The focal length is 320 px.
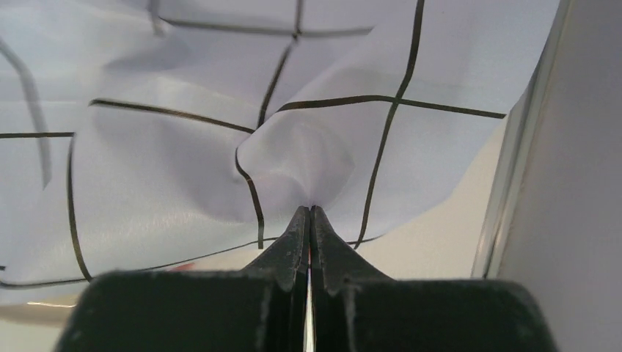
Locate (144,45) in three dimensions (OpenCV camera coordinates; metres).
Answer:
(-0.092, -0.071, 0.171)

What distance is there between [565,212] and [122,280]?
295 millimetres

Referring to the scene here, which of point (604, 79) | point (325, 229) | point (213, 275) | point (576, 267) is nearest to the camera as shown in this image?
point (213, 275)

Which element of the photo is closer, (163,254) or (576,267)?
(163,254)

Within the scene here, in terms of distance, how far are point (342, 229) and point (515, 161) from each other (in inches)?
6.59

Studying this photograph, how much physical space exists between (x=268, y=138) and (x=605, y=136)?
0.220 metres

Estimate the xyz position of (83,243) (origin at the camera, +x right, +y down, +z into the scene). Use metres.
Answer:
(-0.132, 0.038, 0.179)

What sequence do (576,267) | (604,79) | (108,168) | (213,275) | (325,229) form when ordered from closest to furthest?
1. (213,275)
2. (325,229)
3. (108,168)
4. (604,79)
5. (576,267)

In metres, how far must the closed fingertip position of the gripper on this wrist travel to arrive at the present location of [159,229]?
0.089

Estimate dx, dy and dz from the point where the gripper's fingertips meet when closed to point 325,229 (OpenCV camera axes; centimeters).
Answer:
(0.6, 0.2, -3.9)

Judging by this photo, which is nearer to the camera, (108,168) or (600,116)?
(108,168)

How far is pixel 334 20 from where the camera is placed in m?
0.180

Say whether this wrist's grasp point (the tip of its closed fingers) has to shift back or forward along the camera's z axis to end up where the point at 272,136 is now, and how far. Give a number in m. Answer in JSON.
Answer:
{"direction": "forward", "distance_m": 0.021}

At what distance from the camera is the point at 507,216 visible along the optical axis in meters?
0.294

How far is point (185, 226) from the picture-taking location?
0.574 feet

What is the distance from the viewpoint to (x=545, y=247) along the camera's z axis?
25.7 cm

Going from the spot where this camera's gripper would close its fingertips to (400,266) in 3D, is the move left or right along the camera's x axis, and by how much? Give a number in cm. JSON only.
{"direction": "right", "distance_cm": 7.0}

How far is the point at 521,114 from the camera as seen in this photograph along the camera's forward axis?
0.743 feet

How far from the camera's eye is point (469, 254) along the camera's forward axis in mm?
249

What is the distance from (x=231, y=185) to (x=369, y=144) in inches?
3.25

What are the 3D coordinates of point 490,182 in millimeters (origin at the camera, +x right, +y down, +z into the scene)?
(130, 5, 232)

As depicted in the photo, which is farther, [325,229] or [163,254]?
[163,254]

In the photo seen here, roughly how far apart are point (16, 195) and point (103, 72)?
0.303ft

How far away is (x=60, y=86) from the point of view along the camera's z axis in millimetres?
174

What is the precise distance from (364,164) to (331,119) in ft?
0.107

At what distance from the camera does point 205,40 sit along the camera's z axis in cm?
17.7

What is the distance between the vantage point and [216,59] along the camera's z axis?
0.588 ft
